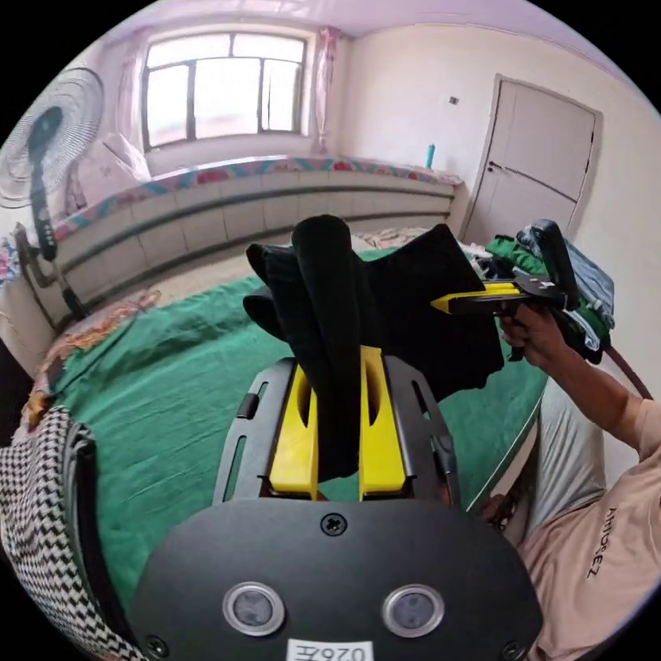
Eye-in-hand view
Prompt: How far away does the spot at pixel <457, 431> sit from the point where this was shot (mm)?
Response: About 362 millimetres.

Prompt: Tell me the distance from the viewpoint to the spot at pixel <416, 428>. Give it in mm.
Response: Estimated at 74 millimetres.

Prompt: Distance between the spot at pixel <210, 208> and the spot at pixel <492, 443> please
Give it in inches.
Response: roughly 60.6 inches

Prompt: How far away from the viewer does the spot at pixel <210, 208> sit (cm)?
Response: Approximately 106.5 centimetres.

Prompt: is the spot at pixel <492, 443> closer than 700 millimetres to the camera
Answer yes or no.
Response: Yes.

